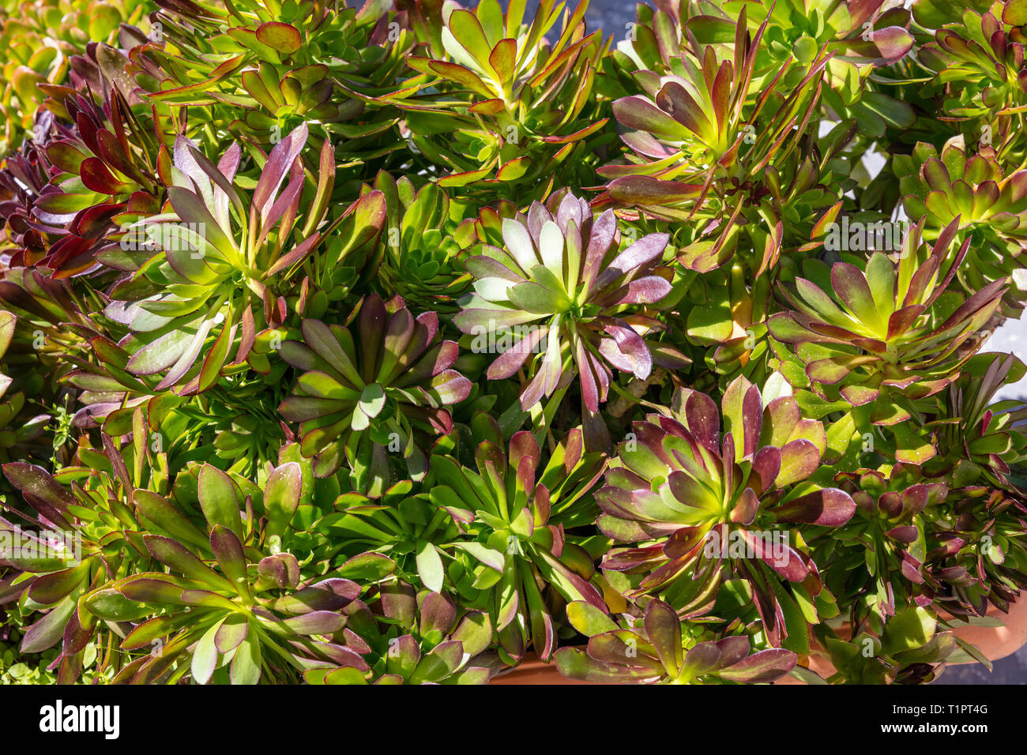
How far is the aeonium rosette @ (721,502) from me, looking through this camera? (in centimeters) 63.3 centimeters
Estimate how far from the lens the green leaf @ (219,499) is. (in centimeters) 66.7 centimeters
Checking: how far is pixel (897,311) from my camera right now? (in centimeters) 63.3 centimeters
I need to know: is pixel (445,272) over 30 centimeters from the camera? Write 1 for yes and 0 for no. 1
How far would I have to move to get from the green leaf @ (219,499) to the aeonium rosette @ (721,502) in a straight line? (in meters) 0.306 meters
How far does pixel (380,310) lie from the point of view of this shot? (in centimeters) 68.0 centimeters
